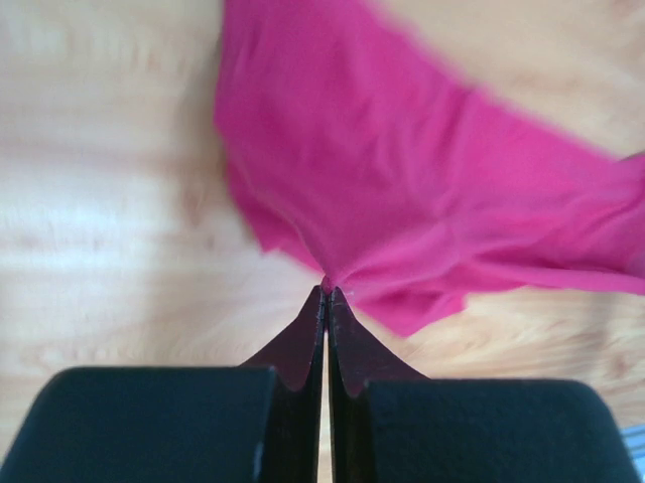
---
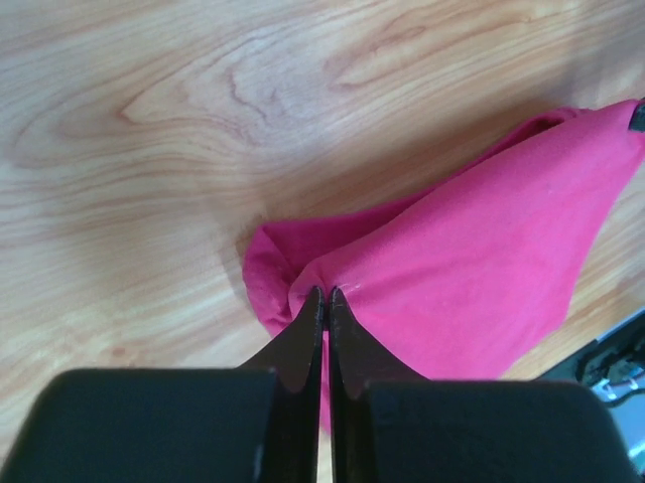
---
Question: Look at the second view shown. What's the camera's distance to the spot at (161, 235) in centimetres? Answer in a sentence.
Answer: Its depth is about 16.5 cm.

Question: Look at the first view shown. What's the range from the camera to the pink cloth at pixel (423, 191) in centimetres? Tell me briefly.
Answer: Close to 34.6 cm.

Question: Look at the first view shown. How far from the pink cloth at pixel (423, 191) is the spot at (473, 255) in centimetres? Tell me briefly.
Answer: approx 9.8 cm

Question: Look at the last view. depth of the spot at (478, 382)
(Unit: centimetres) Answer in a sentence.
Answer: The camera is 3.3 cm from the spot at (478, 382).

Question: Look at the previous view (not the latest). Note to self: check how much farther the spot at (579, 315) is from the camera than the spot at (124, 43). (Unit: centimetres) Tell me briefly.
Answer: Estimated 26.0 cm.

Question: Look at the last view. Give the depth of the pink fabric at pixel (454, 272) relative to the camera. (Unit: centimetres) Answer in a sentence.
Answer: It's roughly 21.8 cm from the lens.

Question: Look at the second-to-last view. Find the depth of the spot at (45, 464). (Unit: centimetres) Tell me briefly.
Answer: 2.9 cm, roughly.

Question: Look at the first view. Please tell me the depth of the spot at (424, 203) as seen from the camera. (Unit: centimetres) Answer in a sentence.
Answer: It's 34.6 cm away.

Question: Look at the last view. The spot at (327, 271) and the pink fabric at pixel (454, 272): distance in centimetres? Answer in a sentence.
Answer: I get 8.8 cm.

